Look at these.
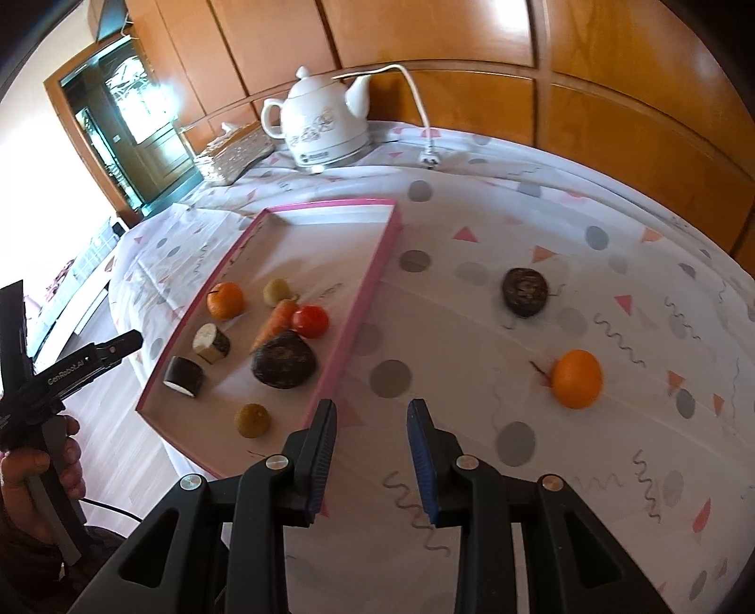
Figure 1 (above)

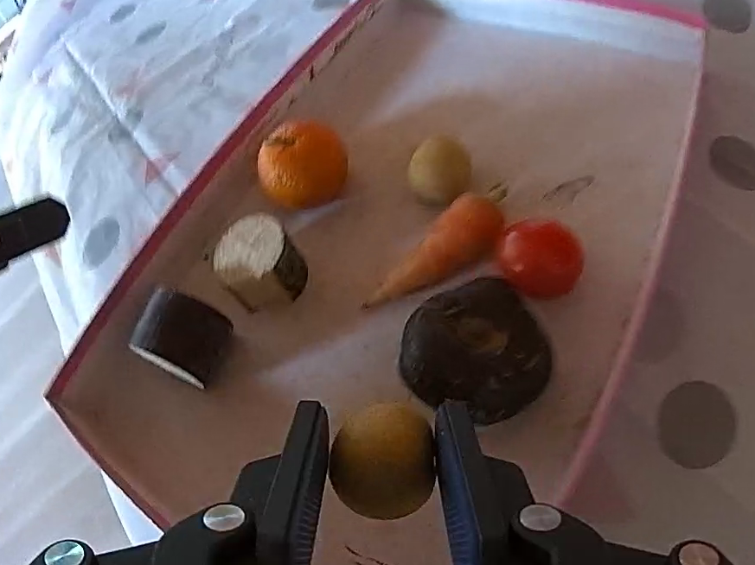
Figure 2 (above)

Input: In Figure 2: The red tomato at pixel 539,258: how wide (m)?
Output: Approx. 0.030m
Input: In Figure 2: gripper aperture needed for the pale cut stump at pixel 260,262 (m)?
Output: Approx. 0.032m
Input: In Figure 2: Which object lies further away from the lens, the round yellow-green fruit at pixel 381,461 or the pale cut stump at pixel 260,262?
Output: The pale cut stump
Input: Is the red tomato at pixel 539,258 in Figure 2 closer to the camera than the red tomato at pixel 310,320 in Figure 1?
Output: Yes
